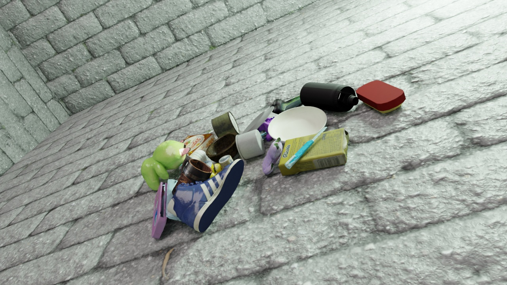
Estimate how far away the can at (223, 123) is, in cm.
133.7
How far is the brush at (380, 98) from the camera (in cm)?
106.3
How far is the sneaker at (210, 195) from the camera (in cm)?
98.0
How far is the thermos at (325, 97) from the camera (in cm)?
116.2
